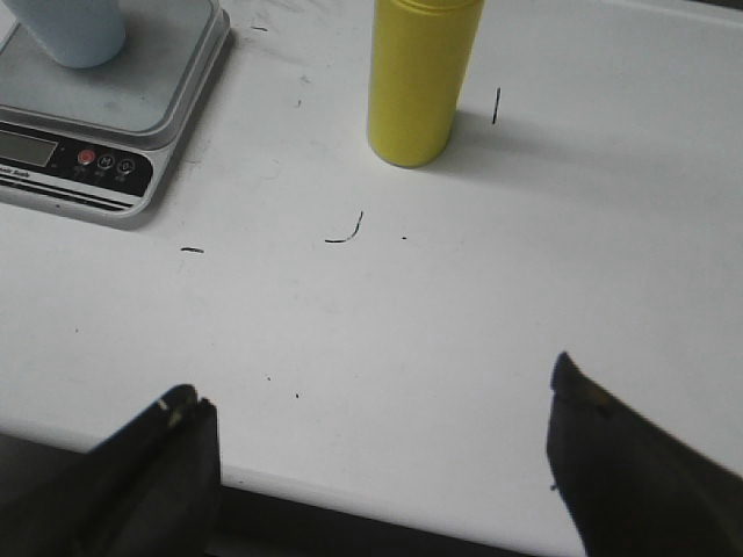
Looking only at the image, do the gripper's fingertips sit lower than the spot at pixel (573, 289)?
Yes.

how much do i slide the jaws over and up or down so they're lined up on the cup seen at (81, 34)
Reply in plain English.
The in-plane displacement between the gripper axis and the cup seen at (81, 34) amounts to 19.4 centimetres to the left and 8.0 centimetres up.

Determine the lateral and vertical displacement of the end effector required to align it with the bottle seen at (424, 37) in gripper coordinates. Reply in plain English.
Aligning the claw with the bottle seen at (424, 37) in the gripper's own frame takes 2.8 centimetres to the right and 7.7 centimetres up.

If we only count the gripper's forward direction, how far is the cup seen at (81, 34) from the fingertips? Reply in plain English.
To be level with the cup seen at (81, 34), the gripper must still advance 31.0 centimetres.

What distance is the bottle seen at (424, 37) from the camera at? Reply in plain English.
The bottle seen at (424, 37) has a depth from the camera of 33.4 centimetres.

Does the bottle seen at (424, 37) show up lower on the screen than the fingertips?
No.

